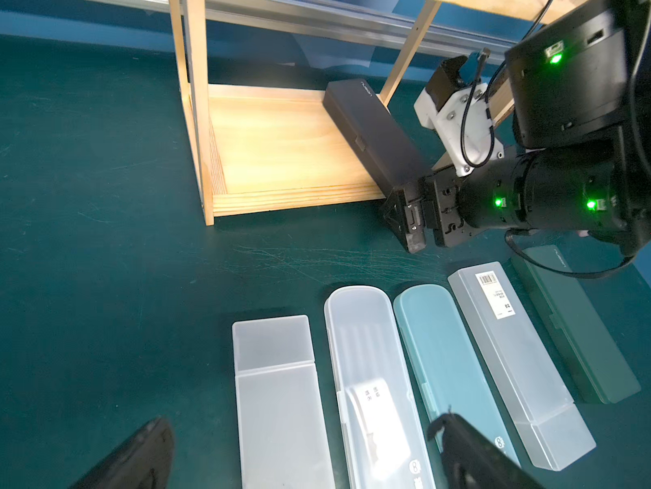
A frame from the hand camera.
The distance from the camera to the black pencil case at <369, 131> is 36 cm.
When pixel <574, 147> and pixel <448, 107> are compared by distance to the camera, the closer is pixel <574, 147>.
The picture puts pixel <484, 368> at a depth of 32 cm.
